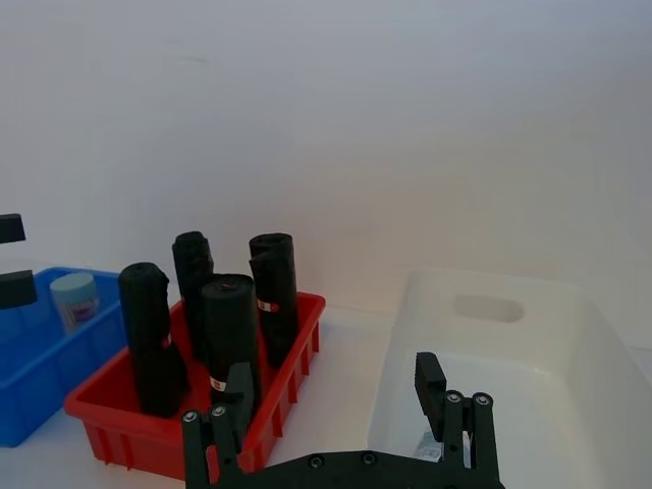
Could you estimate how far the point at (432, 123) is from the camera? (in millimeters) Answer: 485 mm
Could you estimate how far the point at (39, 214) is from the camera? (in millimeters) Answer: 711 mm
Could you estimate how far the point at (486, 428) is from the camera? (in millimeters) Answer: 129 mm
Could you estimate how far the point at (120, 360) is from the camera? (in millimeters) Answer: 397 mm
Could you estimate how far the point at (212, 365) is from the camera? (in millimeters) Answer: 345 mm
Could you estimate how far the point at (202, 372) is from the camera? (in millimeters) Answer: 478 mm
